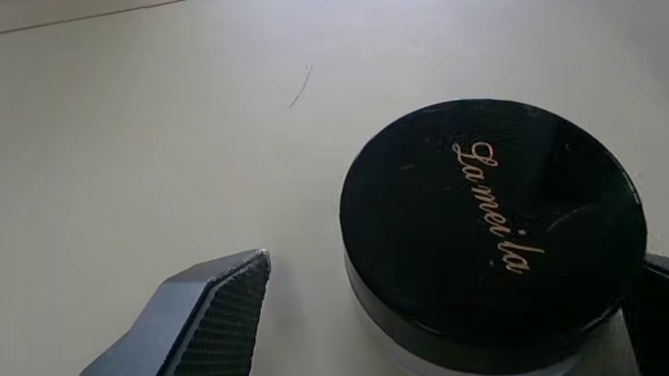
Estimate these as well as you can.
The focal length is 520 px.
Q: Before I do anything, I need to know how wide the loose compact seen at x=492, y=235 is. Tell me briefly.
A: For the loose compact seen at x=492, y=235, the width is 4.8 cm.
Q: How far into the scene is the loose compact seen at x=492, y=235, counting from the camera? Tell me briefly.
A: In this image, the depth of the loose compact seen at x=492, y=235 is roughly 7.9 cm.
